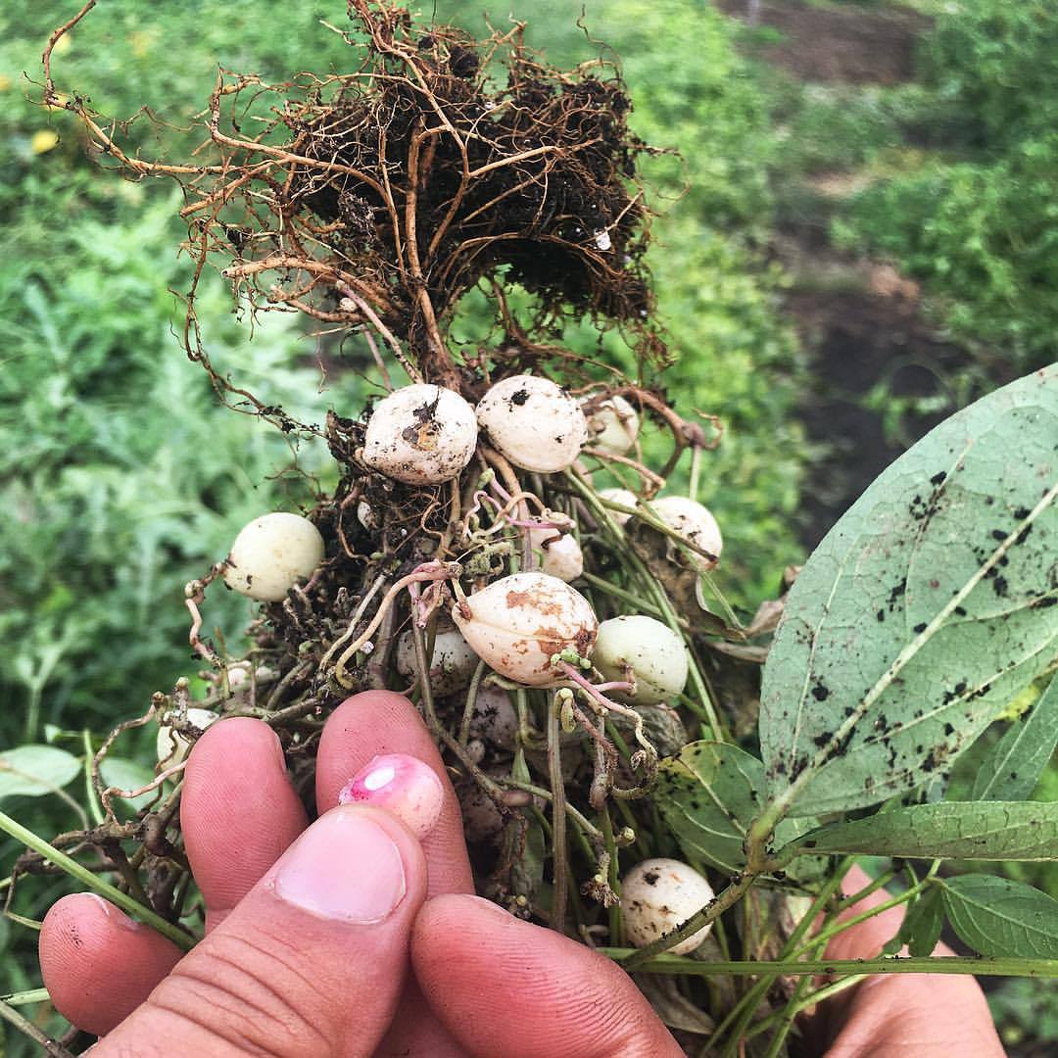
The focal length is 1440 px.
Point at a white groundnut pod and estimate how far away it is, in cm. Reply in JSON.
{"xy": [527, 625], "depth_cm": 21.1}
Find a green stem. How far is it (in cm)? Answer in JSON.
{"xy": [555, 821], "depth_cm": 21.4}
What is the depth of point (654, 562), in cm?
25.5
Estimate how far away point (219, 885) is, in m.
0.229
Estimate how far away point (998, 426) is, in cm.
20.2
